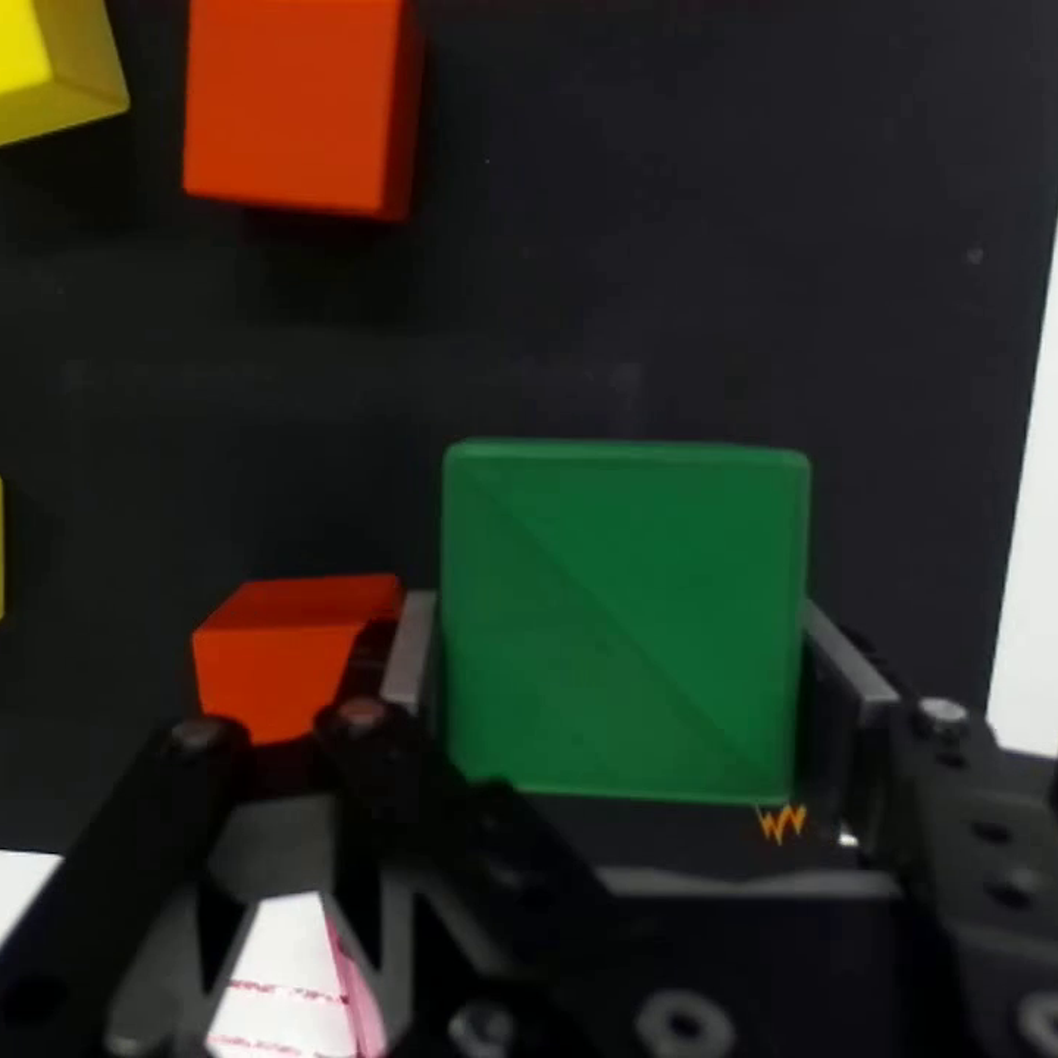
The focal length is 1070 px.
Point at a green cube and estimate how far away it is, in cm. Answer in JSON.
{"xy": [617, 545], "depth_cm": 15.4}
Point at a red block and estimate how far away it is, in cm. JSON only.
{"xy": [304, 63], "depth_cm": 24.6}
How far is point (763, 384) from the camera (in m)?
0.301
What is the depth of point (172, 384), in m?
0.323
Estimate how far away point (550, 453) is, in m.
0.154
